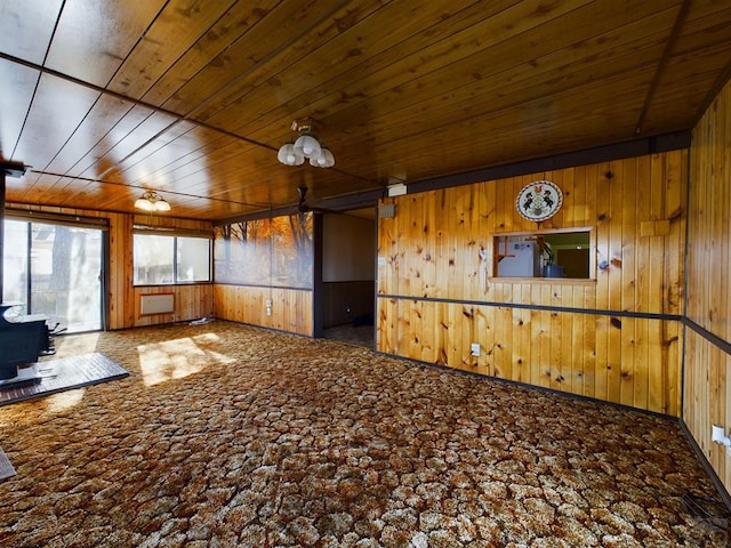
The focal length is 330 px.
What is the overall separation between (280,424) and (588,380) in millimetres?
2818

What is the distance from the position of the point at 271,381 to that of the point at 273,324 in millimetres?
2956

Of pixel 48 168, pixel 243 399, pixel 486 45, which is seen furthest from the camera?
pixel 48 168

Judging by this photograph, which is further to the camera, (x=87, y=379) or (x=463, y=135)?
(x=87, y=379)

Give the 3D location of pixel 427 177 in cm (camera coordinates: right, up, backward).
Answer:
(77, 120, -410)

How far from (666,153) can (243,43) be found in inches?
130

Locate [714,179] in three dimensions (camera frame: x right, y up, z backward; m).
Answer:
(2.20, 0.59, -2.08)

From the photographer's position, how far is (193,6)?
1389 mm

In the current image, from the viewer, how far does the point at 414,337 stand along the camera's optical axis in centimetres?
438

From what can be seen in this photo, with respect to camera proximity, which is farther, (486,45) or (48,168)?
(48,168)

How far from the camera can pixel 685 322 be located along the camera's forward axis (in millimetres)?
2592

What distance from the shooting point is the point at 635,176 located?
288 centimetres

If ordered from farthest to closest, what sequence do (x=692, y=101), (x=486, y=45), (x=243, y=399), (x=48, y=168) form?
1. (x=48, y=168)
2. (x=243, y=399)
3. (x=692, y=101)
4. (x=486, y=45)

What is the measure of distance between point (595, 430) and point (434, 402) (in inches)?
49.0

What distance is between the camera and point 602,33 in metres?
1.57

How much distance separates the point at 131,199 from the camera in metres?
5.32

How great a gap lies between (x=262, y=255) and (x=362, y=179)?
324 centimetres

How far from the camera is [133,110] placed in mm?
2299

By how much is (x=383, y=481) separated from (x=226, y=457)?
1033mm

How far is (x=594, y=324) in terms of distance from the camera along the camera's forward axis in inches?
121

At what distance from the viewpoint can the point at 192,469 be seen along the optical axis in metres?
2.02

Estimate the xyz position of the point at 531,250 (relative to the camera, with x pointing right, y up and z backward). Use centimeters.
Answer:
(185, 26, -367)

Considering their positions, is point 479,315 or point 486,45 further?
point 479,315
